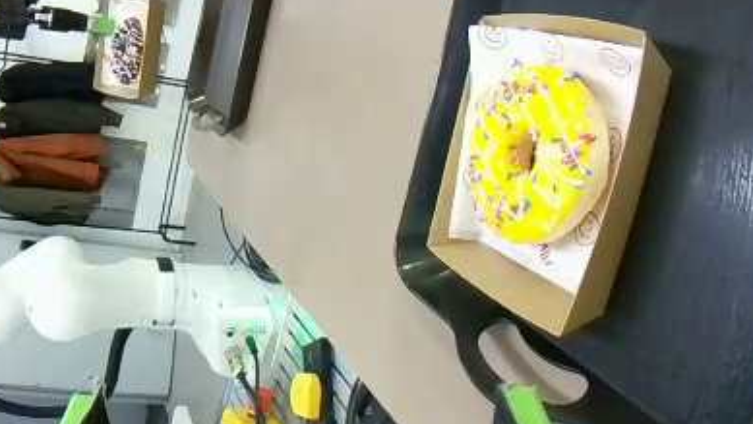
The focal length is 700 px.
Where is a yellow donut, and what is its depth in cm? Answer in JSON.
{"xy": [537, 175], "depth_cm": 33.3}
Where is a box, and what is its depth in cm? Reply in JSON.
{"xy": [544, 302], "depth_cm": 33.0}
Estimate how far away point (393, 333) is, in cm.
51.9
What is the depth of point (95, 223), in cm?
443.5
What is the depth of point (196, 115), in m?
1.129
